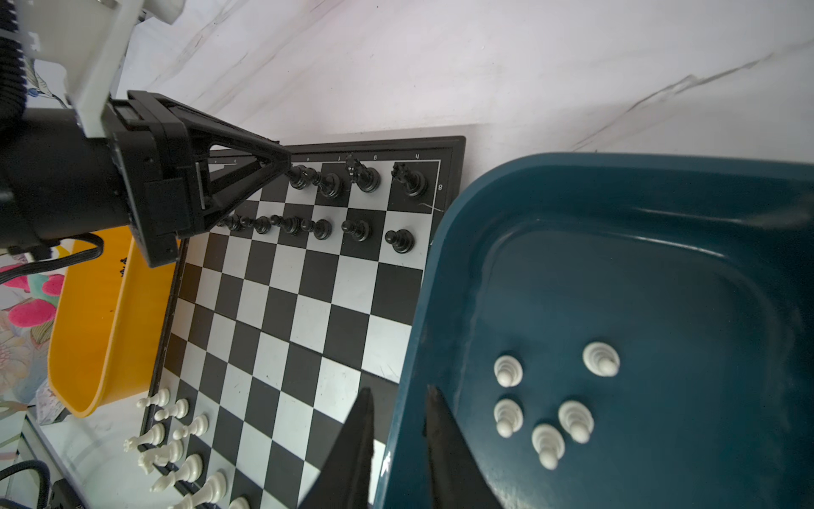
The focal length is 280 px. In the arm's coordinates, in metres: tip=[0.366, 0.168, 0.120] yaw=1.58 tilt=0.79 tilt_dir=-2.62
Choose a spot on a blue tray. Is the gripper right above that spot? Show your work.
Blue tray: pixel (654, 253)
Going straight down, the gripper lands at: (463, 354)
Gap right in the picture ≈ 0.102 m
Gap up in the picture ≈ 0.053 m
Picture right, in the arm's axes = (cos(yaw), sin(yaw)) = (cos(1.58), sin(1.58)) = (-0.009, 1.000)
Picture up, in the arm's axes = (-sin(yaw), cos(yaw)) = (-1.000, -0.009)
Move = gap right * picture right + gap up * picture up = 0.102 * (-0.009, 1.000) + 0.053 * (-1.000, -0.009) = (-0.054, 0.102) m
Target = tip + move = (0.366, 0.168) + (-0.054, 0.102) = (0.312, 0.270) m
Distance to move = sqrt((-0.054)^2 + 0.102^2) = 0.115 m
Lined up (within 0.02 m)? 0.115 >= 0.02, so no
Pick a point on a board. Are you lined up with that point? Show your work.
Board: pixel (289, 320)
Going straight down, the gripper lands at: (463, 354)
Gap right in the picture ≈ -0.141 m
Gap up in the picture ≈ 0.017 m
Picture right, in the arm's axes = (cos(yaw), sin(yaw)) = (cos(1.58), sin(1.58)) = (-0.009, 1.000)
Picture up, in the arm's axes = (-sin(yaw), cos(yaw)) = (-1.000, -0.009)
Move = gap right * picture right + gap up * picture up = -0.141 * (-0.009, 1.000) + 0.017 * (-1.000, -0.009) = (-0.016, -0.141) m
Target = tip + move = (0.366, 0.168) + (-0.016, -0.141) = (0.350, 0.027) m
Distance to move = sqrt((-0.016)^2 + (-0.141)^2) = 0.142 m
Lined up (within 0.02 m)? 0.142 >= 0.02, so no
